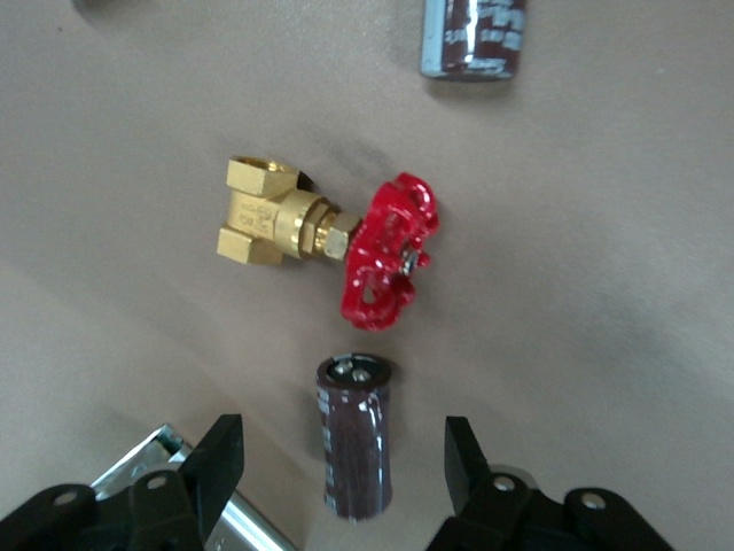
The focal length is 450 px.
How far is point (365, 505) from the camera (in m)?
0.17
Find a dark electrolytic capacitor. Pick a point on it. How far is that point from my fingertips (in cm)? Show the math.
Where the fingertips would meet: pixel (342, 448), depth: about 16.4 cm
Dark electrolytic capacitor: pixel (357, 436), depth: about 16.5 cm
Ahead = object depth - fingertip depth = 16.5 - 16.4 = 0.1 cm
Right of the fingertips: about 0.5 cm
Down from the fingertips: about -0.4 cm
Straight-line distance = sqrt(ahead^2 + right^2 + down^2) = sqrt(0.1^2 + 0.5^2 + (-0.4)^2) = 0.6 cm
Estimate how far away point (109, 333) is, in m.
0.20
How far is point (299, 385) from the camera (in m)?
0.20
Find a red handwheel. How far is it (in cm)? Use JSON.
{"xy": [383, 254], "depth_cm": 12.5}
